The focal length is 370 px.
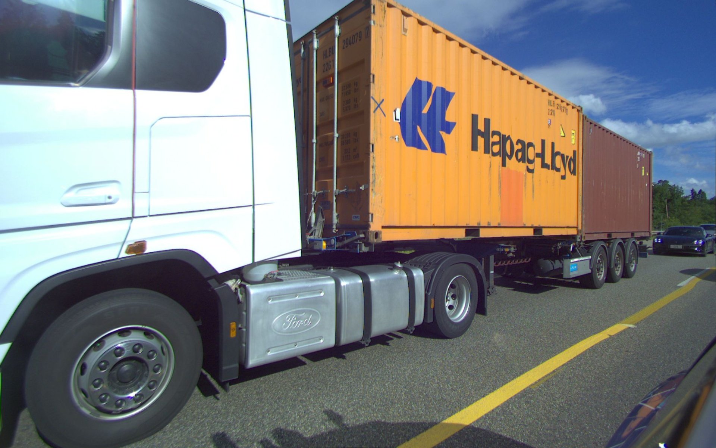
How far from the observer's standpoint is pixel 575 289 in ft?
27.1

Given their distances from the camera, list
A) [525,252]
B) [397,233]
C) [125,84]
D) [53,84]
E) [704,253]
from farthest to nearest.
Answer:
[704,253] → [525,252] → [397,233] → [125,84] → [53,84]

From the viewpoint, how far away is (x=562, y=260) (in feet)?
26.4

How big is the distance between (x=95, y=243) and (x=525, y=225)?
19.3 ft

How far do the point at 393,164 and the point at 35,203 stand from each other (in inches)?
121

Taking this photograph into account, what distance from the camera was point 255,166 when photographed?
9.82ft

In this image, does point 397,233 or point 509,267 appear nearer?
point 397,233

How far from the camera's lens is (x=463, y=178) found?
4.97m

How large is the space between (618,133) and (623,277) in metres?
3.52

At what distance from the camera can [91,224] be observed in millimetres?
2323

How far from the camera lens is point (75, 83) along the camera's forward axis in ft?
7.19

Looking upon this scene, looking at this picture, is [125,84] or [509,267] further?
[509,267]

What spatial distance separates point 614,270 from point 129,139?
1068cm

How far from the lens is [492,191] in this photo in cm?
537

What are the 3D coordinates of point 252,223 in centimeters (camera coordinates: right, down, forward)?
(-82, 3, 299)

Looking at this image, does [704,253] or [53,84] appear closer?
[53,84]

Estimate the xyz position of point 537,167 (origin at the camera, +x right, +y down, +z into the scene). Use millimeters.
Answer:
(3157, -858, 6340)

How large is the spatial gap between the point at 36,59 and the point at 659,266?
16405 millimetres

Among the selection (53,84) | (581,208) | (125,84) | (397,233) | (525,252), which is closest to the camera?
(53,84)

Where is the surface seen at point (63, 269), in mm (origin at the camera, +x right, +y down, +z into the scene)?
(-1711, 283, 2185)

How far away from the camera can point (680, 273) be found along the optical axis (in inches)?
427

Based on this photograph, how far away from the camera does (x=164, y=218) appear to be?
8.50 ft

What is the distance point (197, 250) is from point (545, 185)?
607 centimetres
